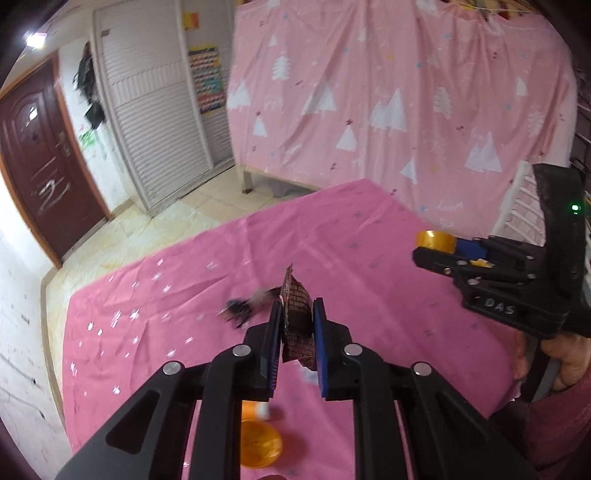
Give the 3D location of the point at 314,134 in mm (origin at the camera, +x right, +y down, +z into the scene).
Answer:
(96, -658, 1148)

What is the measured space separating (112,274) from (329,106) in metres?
1.186

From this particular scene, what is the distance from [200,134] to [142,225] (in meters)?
0.968

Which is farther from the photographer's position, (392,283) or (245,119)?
(245,119)

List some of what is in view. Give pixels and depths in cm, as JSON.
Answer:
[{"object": "brown snack wrapper", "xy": [296, 318], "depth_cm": 10.6}]

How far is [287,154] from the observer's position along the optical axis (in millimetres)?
1305

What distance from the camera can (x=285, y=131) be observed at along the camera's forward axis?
1.220 m

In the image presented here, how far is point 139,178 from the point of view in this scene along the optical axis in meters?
1.445

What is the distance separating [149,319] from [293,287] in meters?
0.215

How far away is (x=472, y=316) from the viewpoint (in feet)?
0.637

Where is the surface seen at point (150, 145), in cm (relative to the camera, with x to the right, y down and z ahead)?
(-118.2, -85.8, 139.7)

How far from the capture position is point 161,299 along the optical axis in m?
0.239

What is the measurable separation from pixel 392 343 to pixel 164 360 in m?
0.229

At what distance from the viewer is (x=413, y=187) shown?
96.3cm

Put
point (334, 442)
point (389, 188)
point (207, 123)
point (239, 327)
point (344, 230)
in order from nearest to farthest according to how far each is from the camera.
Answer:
point (334, 442) → point (239, 327) → point (344, 230) → point (389, 188) → point (207, 123)

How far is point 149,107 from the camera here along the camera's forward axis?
3.981 ft

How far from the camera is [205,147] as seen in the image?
183.8cm

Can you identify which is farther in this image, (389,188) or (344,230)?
(389,188)
